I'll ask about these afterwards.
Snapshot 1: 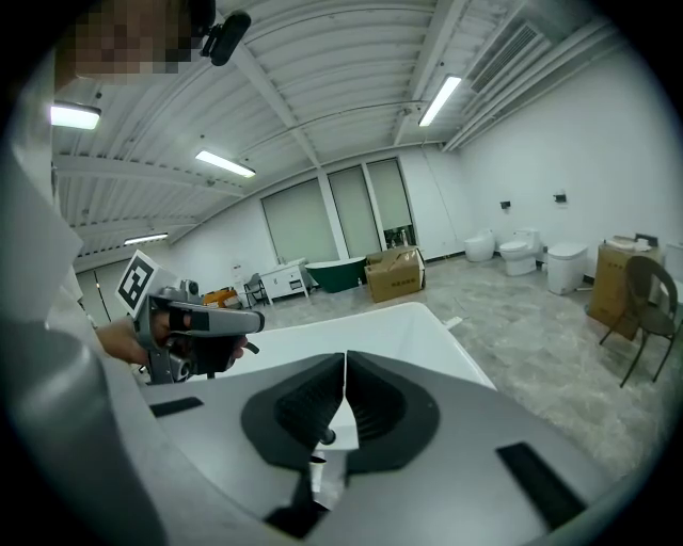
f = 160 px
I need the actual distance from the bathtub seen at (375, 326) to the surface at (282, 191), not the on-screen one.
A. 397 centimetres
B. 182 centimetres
A
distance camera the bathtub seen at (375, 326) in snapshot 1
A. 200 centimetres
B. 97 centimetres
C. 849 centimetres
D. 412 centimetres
B
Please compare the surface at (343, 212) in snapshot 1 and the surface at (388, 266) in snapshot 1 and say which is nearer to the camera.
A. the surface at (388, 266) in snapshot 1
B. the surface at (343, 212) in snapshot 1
A
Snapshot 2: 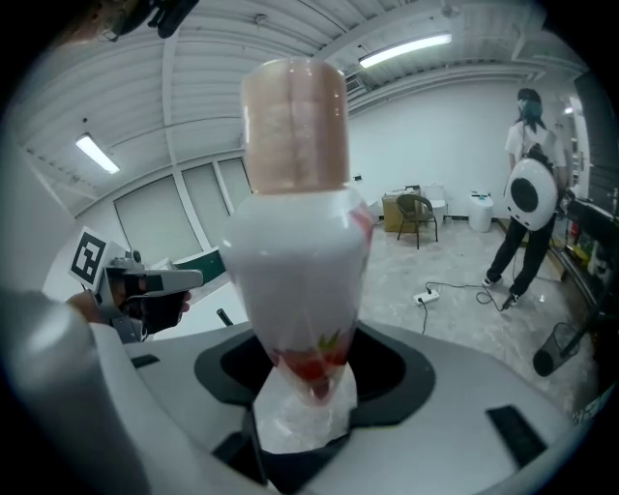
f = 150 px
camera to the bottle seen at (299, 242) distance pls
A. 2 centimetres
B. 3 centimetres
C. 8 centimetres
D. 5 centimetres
D
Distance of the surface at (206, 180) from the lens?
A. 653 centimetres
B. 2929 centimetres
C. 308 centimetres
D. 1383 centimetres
C
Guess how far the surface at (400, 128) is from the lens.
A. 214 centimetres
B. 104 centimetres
A
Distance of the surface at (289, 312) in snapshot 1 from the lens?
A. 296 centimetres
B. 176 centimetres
A
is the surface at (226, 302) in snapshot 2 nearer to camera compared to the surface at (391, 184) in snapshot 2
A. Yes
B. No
A
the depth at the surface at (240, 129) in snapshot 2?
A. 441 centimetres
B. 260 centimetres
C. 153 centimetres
B
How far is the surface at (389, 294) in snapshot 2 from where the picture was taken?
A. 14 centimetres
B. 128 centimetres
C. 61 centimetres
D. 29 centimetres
B
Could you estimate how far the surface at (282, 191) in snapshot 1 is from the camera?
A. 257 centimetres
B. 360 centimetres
B
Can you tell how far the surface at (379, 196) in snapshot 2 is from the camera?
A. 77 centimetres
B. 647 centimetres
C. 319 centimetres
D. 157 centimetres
C
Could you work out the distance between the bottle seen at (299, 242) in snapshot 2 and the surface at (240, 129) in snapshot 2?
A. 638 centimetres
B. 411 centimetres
B
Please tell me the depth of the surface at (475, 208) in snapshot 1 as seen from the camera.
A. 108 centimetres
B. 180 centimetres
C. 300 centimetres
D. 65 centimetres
C
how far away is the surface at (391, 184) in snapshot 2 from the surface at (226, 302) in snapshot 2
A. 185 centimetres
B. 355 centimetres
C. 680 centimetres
B
